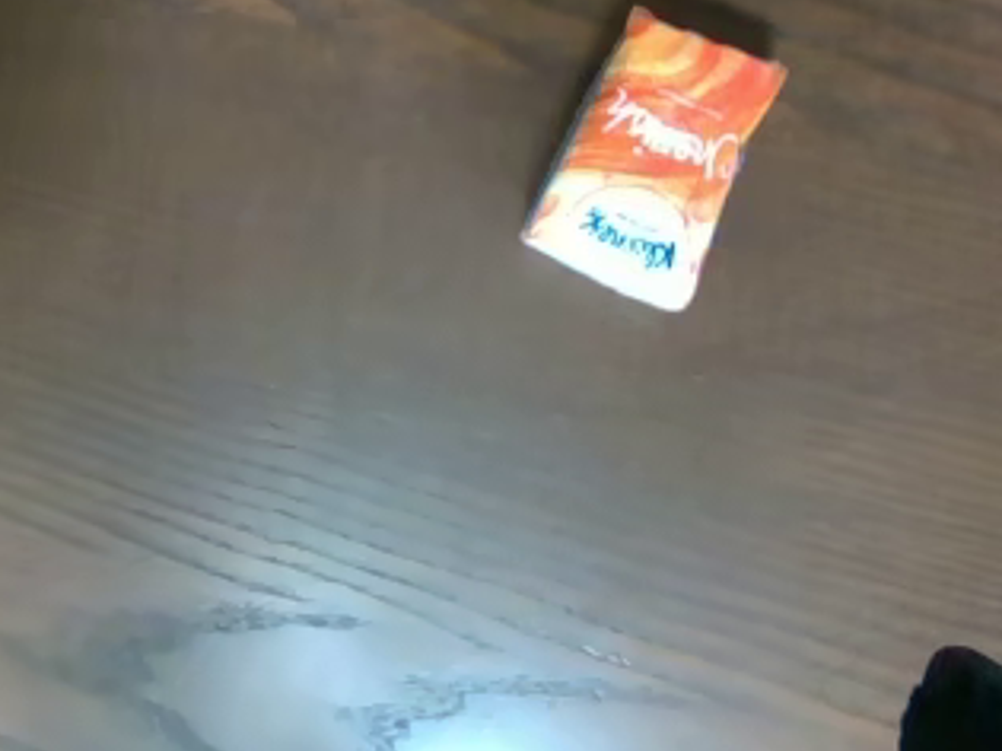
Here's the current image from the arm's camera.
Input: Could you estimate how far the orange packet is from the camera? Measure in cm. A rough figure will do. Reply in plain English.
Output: As far as I can tell, the orange packet is 28 centimetres from the camera.
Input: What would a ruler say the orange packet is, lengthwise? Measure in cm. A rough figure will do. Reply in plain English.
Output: The maximum extent of the orange packet is roughly 7 centimetres.
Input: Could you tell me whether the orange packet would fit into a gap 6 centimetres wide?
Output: yes
